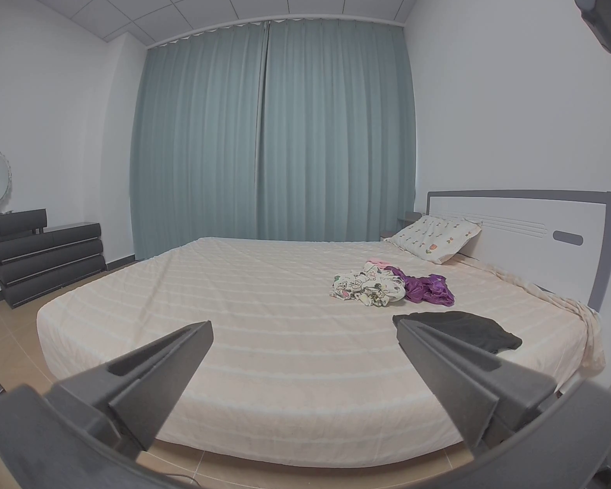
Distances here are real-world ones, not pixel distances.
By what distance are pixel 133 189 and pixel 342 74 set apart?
276.9cm

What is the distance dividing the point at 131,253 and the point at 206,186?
140.2 centimetres

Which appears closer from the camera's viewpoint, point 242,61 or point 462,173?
point 462,173

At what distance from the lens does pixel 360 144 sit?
1.83 metres

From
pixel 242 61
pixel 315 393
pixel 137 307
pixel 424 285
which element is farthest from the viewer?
pixel 242 61

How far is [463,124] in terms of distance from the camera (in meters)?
1.06

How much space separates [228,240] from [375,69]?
2312mm

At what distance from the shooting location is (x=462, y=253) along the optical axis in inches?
46.02

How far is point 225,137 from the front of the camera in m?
1.83

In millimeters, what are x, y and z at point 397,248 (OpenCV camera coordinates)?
(696, 42, 1465)

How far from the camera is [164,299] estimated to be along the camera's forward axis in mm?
638

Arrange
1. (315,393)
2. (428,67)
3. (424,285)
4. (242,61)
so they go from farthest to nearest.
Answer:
(242,61) → (428,67) → (424,285) → (315,393)

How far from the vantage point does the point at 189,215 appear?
2.02 metres

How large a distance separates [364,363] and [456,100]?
1.79 meters

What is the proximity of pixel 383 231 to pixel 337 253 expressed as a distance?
37.21 inches

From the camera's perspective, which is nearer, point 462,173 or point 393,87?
point 462,173

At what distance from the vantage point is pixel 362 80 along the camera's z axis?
1.67 m

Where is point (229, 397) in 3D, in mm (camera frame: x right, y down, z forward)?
(-147, 302, 331)

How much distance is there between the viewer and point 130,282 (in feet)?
2.28

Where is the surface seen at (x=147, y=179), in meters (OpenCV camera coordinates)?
(-1.869, -0.729, 1.924)

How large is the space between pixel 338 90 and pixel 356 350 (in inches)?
87.46

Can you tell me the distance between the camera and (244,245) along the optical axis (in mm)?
1536

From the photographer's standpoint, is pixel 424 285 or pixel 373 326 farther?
pixel 424 285
